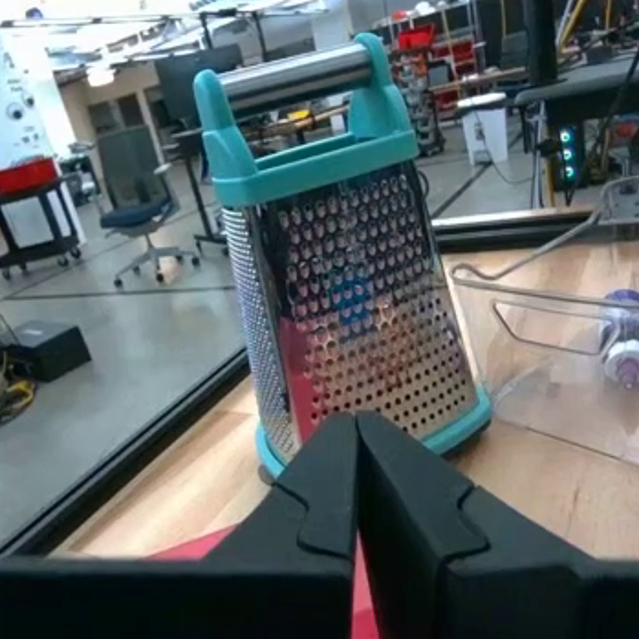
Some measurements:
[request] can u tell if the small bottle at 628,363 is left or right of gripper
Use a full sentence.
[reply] To reach the small bottle at 628,363, the hand has to go right.
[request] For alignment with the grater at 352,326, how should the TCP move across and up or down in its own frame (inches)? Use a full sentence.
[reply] Move the gripper 0.7 inches to the right and 2.2 inches down.
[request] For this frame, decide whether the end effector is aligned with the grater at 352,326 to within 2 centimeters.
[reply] Nope
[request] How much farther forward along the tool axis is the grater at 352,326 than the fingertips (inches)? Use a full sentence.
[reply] Counting only the direction the gripper points, the grater at 352,326 is ahead of the jaw tips by 8.5 inches.
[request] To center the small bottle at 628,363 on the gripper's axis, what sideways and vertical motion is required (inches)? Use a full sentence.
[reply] It's 8.2 inches to the right and 4.0 inches down in the gripper's frame.
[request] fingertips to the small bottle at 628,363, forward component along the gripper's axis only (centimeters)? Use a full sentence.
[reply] The approach depth from the fingertips to the small bottle at 628,363 is about 26.8 centimeters.
